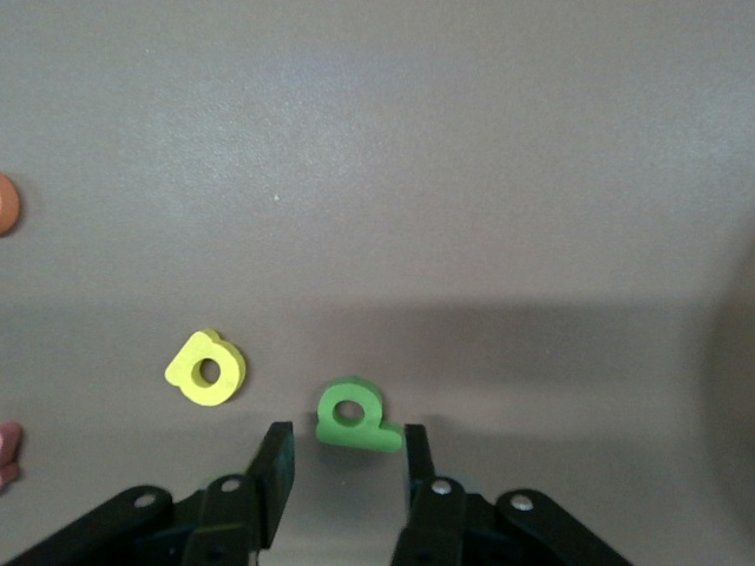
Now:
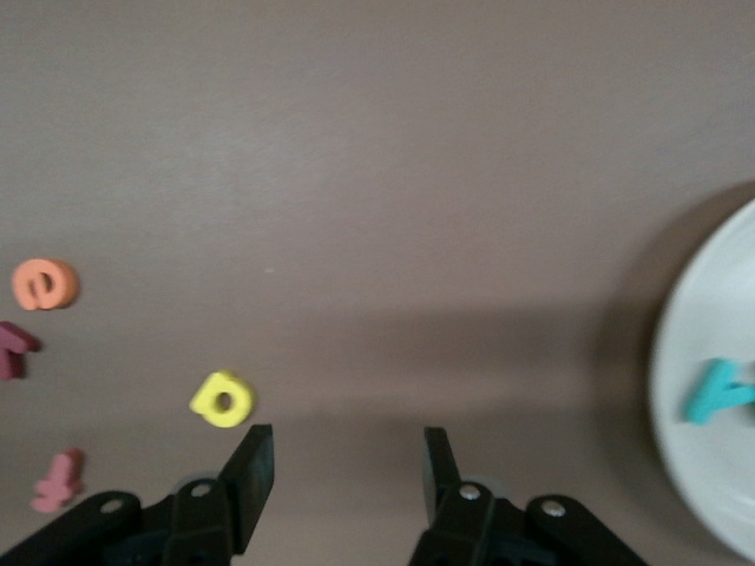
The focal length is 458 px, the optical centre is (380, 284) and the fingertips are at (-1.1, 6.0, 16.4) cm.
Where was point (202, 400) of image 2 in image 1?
[180, 367]
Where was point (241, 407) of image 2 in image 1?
[228, 380]
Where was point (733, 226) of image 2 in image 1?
out of view
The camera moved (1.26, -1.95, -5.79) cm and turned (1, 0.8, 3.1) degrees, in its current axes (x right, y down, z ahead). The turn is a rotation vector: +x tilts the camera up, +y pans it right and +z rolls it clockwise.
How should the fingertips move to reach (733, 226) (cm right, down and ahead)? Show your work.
In image 1: out of view, so can't triangulate
Estimated depth ≈ 19.7 cm
Right of the camera ≈ 15.4 cm
Down from the camera ≈ -2.5 cm
Offset = (right, down, depth) - fingertips = (15.4, -2.5, 19.7) - (-1.1, 6.0, 16.4) = (16.5, -8.5, 3.3) cm
Would the fingertips close on that exact spot? no
